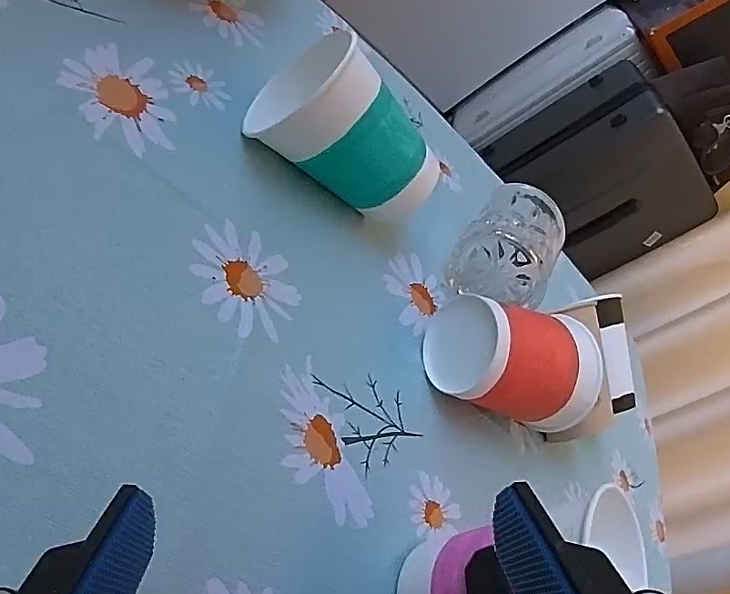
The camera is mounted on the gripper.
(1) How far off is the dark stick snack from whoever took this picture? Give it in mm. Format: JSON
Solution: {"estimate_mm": null}
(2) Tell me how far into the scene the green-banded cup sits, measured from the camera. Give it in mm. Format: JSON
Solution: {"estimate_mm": 260}
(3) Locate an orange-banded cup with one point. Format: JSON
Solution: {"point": [517, 364]}
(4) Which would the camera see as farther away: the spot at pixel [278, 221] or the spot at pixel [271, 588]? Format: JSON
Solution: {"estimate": "spot at pixel [278, 221]"}
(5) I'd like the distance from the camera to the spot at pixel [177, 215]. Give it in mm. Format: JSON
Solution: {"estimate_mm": 223}
